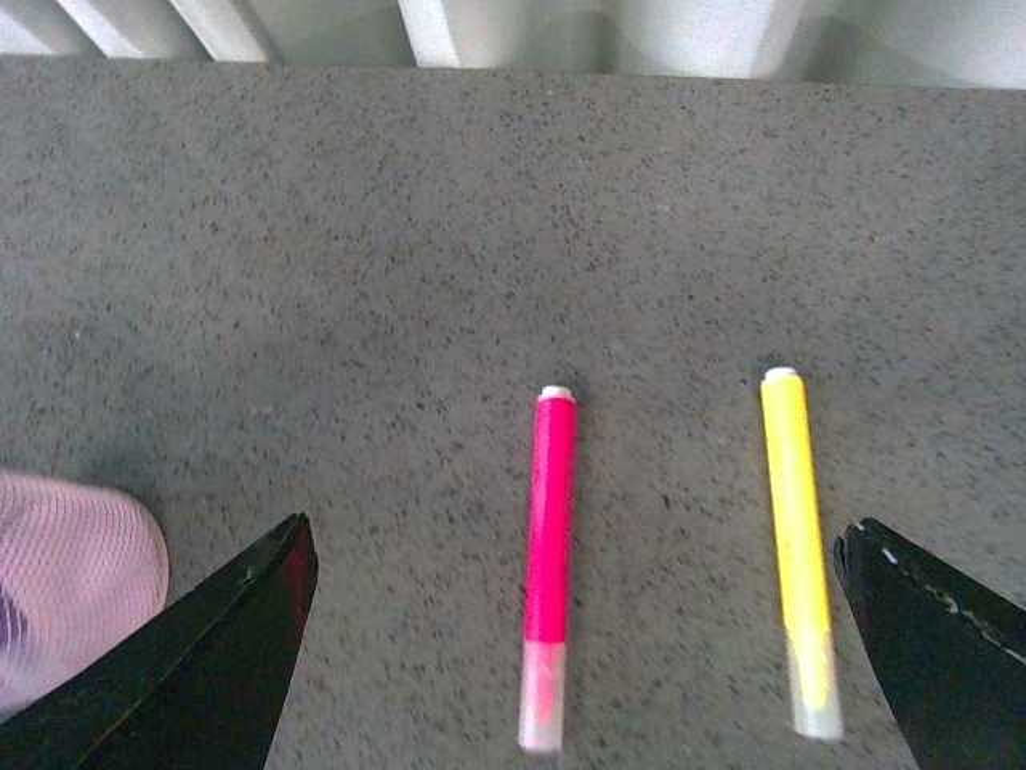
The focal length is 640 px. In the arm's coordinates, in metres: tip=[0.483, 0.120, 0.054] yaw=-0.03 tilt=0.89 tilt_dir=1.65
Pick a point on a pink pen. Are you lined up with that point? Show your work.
Pink pen: pixel (550, 546)
Going straight down, the gripper lands at: (582, 592)
Error right in the picture ≈ -0.011 m
Error up in the picture ≈ 0.016 m
Picture right, in the arm's axes = (cos(yaw), sin(yaw)) = (cos(-0.03), sin(-0.03)) = (1.000, -0.030)
Picture up, in the arm's axes = (-sin(yaw), cos(yaw)) = (0.030, 1.000)
Move = error right · picture right + error up · picture up = -0.011 · (1.000, -0.030) + 0.016 · (0.030, 1.000) = (-0.011, 0.016) m
Target = tip + move = (0.483, 0.120) + (-0.011, 0.016) = (0.472, 0.136) m
Length of the move = √((-0.011)² + 0.016²) = 0.019 m
Lined up (within 0.02 m)? 0.019 < 0.02, so yes
